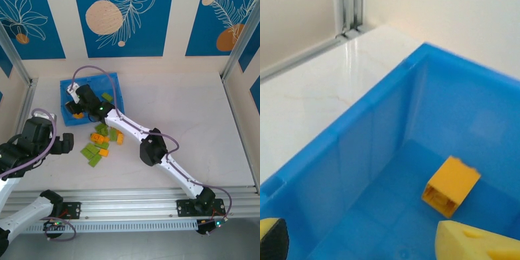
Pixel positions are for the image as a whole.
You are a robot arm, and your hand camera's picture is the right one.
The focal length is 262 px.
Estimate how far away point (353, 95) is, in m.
0.345
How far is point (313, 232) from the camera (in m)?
0.204
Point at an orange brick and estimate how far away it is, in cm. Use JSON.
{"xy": [450, 185], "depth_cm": 22.4}
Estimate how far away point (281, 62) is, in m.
0.455
